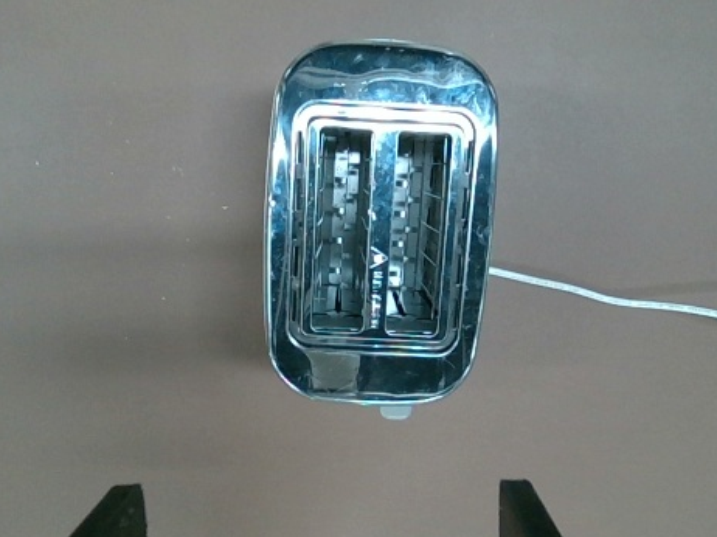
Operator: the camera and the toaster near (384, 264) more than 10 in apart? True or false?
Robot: true
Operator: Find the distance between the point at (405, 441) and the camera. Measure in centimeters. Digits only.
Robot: 62.6
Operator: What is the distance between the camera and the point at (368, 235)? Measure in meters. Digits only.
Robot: 0.409
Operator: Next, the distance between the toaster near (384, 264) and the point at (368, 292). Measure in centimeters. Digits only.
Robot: 2.2
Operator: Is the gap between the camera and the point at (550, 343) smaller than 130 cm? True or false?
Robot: true
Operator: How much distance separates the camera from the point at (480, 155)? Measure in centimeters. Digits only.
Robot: 40.2
